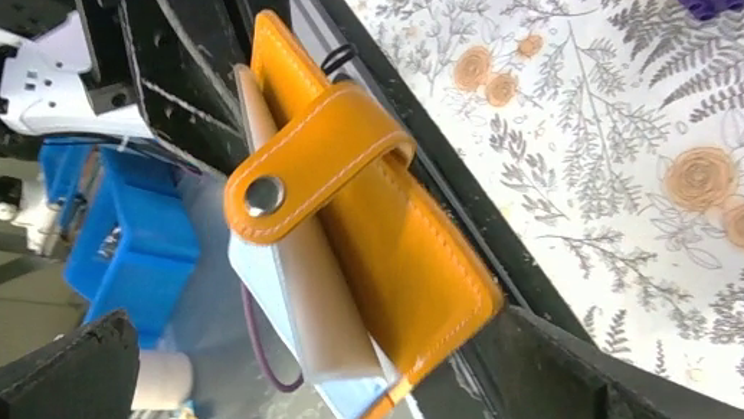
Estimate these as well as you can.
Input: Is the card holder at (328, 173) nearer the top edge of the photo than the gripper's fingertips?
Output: yes
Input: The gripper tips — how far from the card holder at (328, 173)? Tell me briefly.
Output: approx 3.7 centimeters
